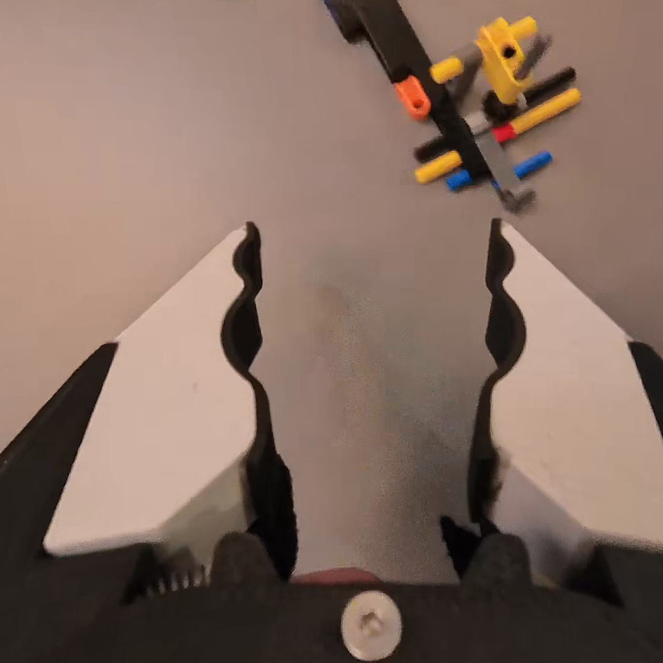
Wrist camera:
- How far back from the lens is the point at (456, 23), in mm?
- Around 184 mm.
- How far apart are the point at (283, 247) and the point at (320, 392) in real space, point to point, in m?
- That's roughly 0.06 m.
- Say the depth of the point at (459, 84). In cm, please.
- Around 17 cm.
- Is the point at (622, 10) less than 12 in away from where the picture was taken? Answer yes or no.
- yes
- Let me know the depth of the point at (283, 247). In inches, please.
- About 8 in from the camera.
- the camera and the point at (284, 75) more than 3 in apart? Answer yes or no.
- yes
